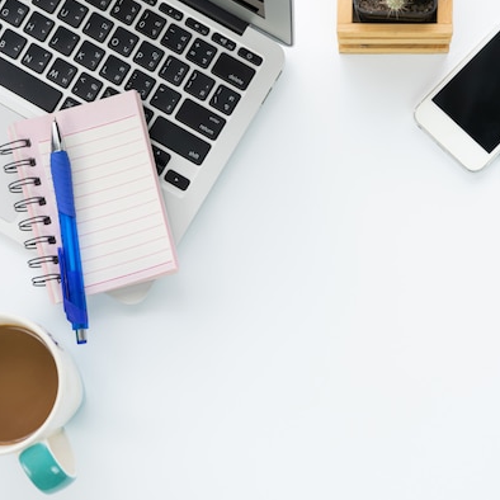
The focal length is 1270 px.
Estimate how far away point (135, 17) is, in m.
0.810
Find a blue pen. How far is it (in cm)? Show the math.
Position in the image: (67, 240)
Edges: (55, 121), (80, 342)
Apparent size = √((80 - 55)² + (342 - 121)²) = 222 px
Actual size ≈ 13.8 cm
Distance from the camera = focal length × actual size / apparent size = 1270 × 13.8 / 222 = 78.9 cm
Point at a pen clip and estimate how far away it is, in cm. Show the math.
Position in the image: (69, 291)
Edges: (59, 248), (78, 322)
Apparent size = √((78 - 59)² + (322 - 248)²) = 76 px
Actual size ≈ 4.8 cm
Distance from the camera = focal length × actual size / apparent size = 1270 × 4.8 / 76 = 80.2 cm
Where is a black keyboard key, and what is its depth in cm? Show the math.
Position in the image: (179, 140)
Edges: (152, 125), (206, 155)
Apparent size = √((206 - 152)² + (155 - 125)²) = 62 px
Actual size ≈ 3.9 cm
Distance from the camera = focal length × actual size / apparent size = 1270 × 3.9 / 62 = 79.9 cm
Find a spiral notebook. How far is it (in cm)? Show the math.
Position in the image: (98, 194)
Edges: (65, 111), (123, 286)
Apparent size = √((123 - 65)² + (286 - 111)²) = 184 px
Actual size ≈ 11.6 cm
Distance from the camera = focal length × actual size / apparent size = 1270 × 11.6 / 184 = 80.1 cm
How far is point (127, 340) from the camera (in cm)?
82.1
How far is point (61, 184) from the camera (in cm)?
78.5
